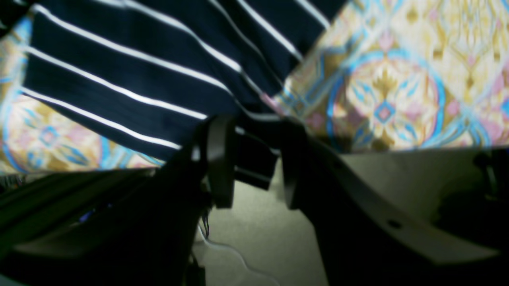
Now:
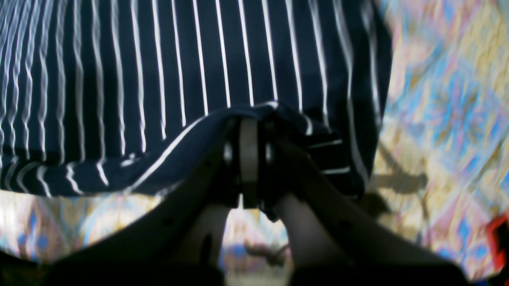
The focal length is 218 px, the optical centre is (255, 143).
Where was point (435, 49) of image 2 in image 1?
out of view
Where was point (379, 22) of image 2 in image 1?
out of view
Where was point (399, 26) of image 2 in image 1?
out of view
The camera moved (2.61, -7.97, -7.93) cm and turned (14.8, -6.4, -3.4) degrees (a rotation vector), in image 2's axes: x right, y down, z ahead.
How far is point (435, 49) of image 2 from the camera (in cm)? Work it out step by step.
Same point in image 1: out of view, so can't triangulate
Depth by eye ≈ 22.6 cm
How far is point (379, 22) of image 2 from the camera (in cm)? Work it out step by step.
Same point in image 1: out of view, so can't triangulate
Depth by eye ≈ 23.2 cm
